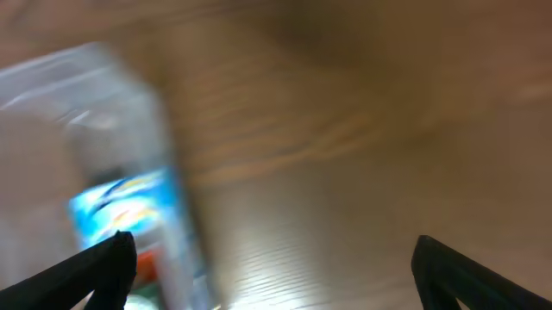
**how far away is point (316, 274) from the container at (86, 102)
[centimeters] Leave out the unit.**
33.0

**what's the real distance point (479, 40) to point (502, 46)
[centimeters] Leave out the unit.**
2.6

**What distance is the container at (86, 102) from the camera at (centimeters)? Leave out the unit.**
32.2

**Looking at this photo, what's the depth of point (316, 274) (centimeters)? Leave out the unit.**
31.7

